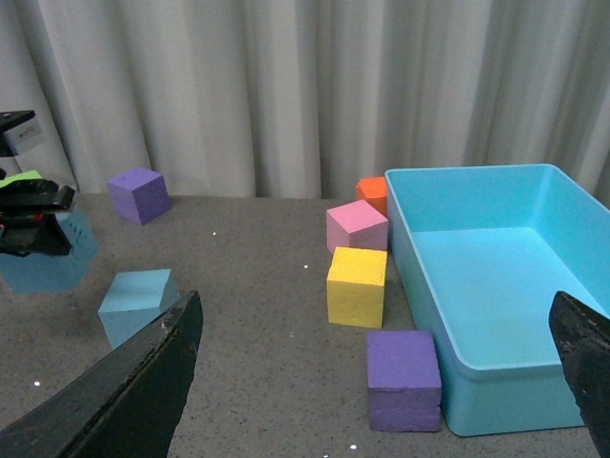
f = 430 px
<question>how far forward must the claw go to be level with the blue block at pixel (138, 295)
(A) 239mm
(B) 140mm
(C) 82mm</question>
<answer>A</answer>
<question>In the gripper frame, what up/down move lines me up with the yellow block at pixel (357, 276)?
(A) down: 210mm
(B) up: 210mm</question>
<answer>A</answer>
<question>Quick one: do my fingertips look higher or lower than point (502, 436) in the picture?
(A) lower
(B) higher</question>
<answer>B</answer>
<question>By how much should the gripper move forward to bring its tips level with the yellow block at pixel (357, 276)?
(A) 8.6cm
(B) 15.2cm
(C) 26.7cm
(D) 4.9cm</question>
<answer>C</answer>
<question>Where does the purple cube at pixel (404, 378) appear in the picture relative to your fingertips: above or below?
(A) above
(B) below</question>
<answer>B</answer>
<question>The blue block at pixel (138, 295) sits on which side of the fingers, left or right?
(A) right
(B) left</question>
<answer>B</answer>
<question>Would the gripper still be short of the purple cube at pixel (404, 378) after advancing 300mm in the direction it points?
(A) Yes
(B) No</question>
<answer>B</answer>
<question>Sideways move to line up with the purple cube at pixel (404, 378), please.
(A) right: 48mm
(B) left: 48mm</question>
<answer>A</answer>
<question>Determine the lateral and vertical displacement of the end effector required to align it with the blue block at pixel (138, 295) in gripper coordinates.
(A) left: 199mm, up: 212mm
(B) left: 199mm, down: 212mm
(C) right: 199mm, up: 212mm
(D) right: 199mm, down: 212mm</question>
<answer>B</answer>
